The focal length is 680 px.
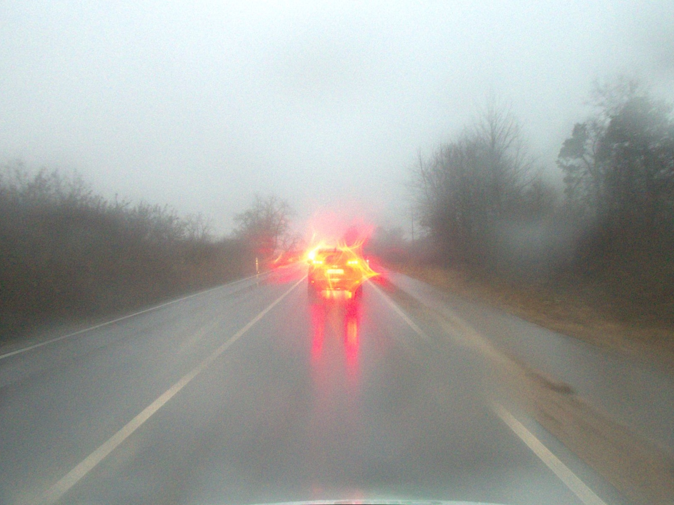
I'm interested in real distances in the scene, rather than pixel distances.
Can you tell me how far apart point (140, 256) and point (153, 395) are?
27635mm

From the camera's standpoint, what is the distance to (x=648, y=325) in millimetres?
14716

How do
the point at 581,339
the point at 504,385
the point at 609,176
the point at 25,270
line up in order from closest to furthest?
the point at 504,385 → the point at 581,339 → the point at 25,270 → the point at 609,176

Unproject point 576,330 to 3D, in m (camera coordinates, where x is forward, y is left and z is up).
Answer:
(15.18, -5.37, -1.67)

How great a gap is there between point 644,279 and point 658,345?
11.8 feet

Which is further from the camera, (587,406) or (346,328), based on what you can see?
(346,328)

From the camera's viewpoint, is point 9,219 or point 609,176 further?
point 609,176

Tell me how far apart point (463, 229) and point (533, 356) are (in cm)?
4749

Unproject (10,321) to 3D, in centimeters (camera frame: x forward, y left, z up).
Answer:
(1915, 907, -184)

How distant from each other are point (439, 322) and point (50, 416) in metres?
10.7

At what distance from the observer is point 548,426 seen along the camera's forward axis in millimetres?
6538

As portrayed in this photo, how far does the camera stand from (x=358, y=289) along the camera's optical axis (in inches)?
817

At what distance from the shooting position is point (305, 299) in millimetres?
20734

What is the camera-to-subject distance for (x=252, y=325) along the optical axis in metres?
13.8

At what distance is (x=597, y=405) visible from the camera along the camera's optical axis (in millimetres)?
7664

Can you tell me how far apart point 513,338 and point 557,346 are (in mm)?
1259

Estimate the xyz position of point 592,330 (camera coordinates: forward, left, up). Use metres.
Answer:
(14.89, -5.63, -1.65)

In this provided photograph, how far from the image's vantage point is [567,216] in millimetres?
33414

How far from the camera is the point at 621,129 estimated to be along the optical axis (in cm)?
2742

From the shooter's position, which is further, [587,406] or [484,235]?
[484,235]

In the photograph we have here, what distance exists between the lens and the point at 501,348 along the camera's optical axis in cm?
1153

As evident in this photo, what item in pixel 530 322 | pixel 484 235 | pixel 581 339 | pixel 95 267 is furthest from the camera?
pixel 484 235

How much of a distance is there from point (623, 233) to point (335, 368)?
18324 mm
